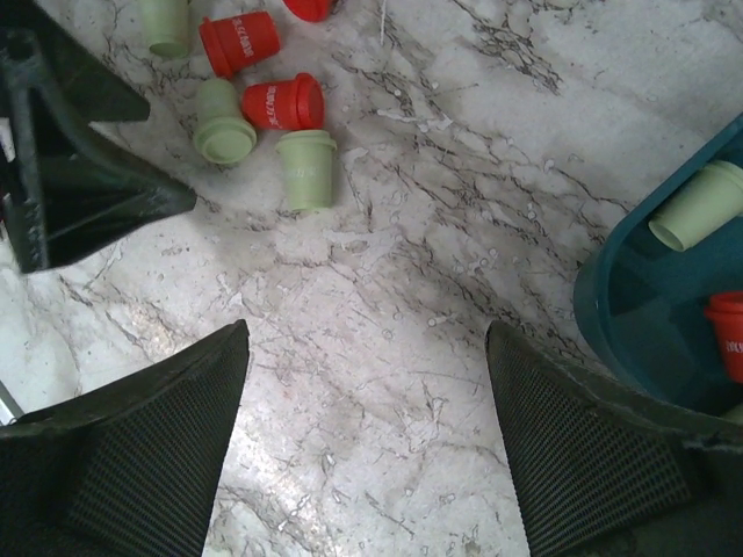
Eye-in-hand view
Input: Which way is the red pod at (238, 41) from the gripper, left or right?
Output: Looks like left.
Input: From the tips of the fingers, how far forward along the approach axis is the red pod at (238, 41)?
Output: The red pod at (238, 41): 20.1 cm.
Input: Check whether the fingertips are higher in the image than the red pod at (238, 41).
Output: No.
